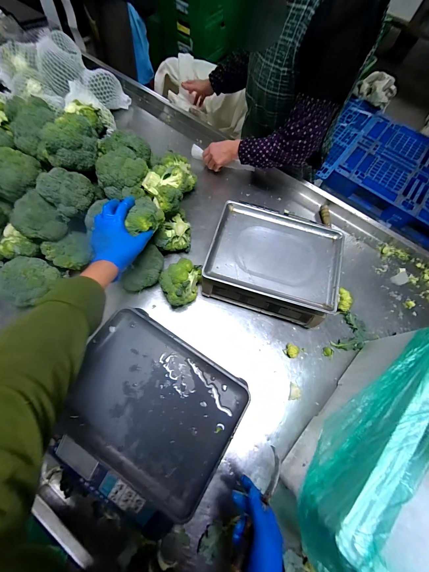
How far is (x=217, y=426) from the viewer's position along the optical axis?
44.8 cm

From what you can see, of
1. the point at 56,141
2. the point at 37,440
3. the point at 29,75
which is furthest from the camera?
the point at 29,75

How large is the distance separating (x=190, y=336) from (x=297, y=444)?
36.2 cm

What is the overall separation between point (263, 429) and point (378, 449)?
0.278 m

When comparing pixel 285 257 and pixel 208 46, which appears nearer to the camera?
pixel 285 257

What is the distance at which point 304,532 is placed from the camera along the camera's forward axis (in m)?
0.367

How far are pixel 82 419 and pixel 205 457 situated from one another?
0.242 metres

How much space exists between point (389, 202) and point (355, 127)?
30.82 inches

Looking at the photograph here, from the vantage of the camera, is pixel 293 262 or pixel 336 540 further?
pixel 293 262

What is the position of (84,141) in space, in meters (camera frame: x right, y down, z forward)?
(-0.293, -0.325, 0.520)

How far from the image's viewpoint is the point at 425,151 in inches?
76.82

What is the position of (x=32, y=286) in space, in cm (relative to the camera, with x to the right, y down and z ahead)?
(-44.4, 0.0, 56.5)

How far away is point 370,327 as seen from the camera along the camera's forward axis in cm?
67.5

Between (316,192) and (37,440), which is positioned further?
(316,192)

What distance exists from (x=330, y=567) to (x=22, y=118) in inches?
39.61

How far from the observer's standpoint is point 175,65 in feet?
3.518

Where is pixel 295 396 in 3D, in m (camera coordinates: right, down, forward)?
(0.207, 0.281, 0.589)

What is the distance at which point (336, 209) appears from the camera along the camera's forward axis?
0.814 meters

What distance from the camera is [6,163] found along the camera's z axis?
0.528 m

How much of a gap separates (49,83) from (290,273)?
1068mm

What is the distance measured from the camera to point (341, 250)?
62.1 centimetres

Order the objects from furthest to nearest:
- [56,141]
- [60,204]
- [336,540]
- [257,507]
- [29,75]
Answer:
[29,75]
[60,204]
[56,141]
[257,507]
[336,540]

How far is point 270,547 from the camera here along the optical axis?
1.154 feet
